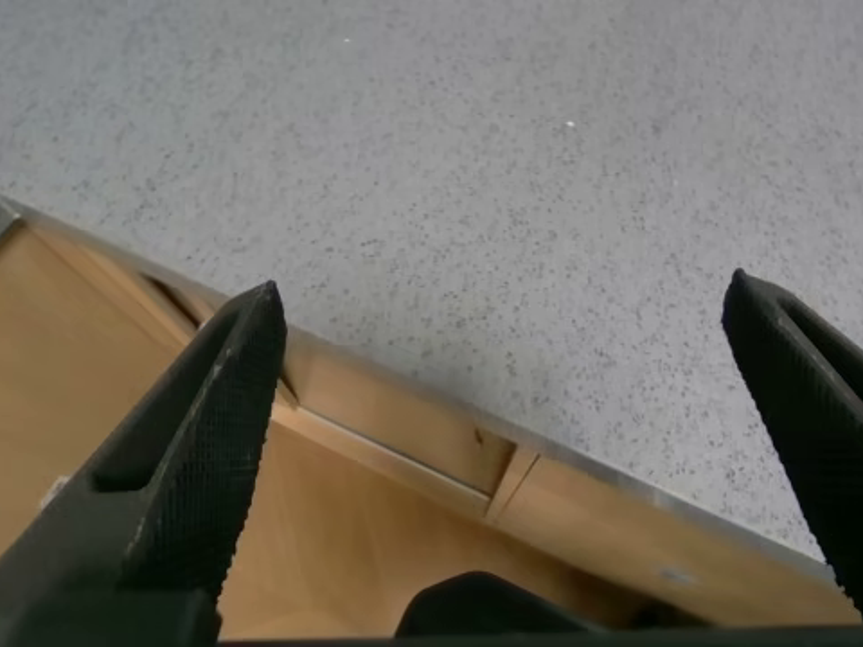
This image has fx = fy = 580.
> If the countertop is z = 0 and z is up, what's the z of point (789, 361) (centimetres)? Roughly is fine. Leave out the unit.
28
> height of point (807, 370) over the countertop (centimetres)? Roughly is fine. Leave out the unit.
28
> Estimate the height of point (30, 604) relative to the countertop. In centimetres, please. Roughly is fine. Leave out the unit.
30
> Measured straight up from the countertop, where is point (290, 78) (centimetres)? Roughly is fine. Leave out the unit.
0
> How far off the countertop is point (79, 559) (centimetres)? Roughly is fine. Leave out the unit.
30
